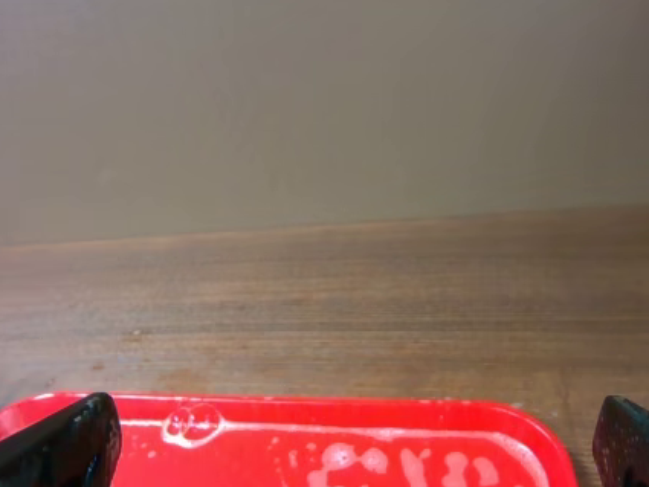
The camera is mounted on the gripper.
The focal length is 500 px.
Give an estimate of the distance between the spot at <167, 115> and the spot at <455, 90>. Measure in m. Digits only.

0.352

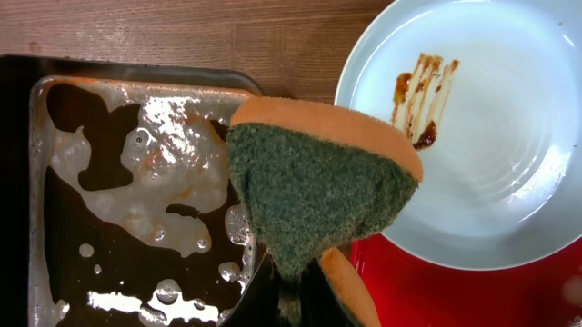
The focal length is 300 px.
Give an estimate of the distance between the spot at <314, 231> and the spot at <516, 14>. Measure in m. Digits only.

0.214

